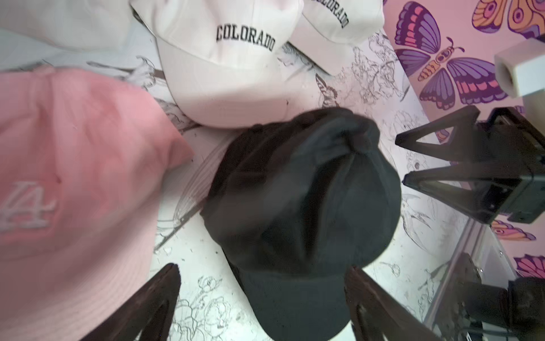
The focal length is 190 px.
Tallying items from right to left across the image, does the black cap at (299,213) get tallied before the pink cap at (91,142)? -> yes
A curtain drawn sideways across the camera's view hides the pink cap at (91,142) sooner than the black cap at (299,213). Was it drawn from the left or right? -> left
